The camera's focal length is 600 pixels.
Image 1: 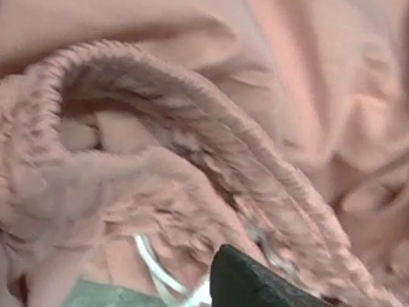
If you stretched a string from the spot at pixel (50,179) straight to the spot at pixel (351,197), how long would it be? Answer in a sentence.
Going straight from the spot at pixel (50,179) to the spot at pixel (351,197) covers 228 mm.

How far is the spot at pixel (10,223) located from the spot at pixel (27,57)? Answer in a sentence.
The spot at pixel (10,223) and the spot at pixel (27,57) are 77 mm apart.

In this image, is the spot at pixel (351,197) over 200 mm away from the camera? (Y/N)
Y

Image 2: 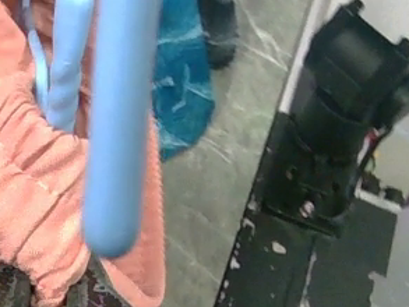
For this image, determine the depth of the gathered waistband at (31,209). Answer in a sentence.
The gathered waistband at (31,209) is at a depth of 115 mm.

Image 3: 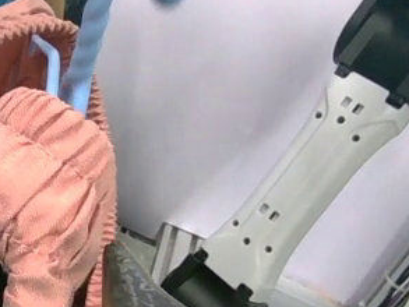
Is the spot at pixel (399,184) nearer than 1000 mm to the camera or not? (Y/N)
Y

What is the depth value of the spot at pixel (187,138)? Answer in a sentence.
The z-distance from the camera to the spot at pixel (187,138) is 794 mm.

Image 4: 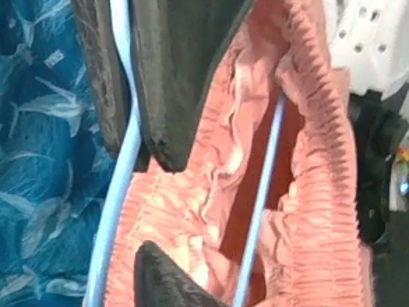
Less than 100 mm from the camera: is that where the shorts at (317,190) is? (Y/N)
N

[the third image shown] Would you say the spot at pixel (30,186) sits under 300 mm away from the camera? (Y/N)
Y

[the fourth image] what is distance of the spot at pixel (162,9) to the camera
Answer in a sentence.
Seen from the camera, the spot at pixel (162,9) lies at a depth of 124 mm.

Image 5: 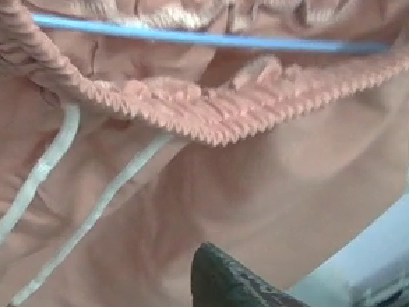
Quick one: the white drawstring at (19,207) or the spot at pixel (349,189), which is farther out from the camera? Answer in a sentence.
In terms of distance to the camera, between the spot at pixel (349,189) and the white drawstring at (19,207) the larger belongs to the spot at pixel (349,189).

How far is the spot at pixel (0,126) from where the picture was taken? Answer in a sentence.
The camera depth at the spot at pixel (0,126) is 202 mm.

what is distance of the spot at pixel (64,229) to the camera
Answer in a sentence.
The spot at pixel (64,229) is at a depth of 274 mm.

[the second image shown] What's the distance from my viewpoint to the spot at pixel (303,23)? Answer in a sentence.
Measured from the camera, the spot at pixel (303,23) is 694 mm away.

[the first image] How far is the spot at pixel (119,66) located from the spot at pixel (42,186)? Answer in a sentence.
From the spot at pixel (119,66) to the spot at pixel (42,186) it is 40 mm.

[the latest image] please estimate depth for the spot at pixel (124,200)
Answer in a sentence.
The depth of the spot at pixel (124,200) is 283 mm.

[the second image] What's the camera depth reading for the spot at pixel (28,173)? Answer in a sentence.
The distance between the lens and the spot at pixel (28,173) is 121 mm.

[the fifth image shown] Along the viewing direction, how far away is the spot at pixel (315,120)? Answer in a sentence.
The spot at pixel (315,120) lies at roughly 257 mm from the camera.

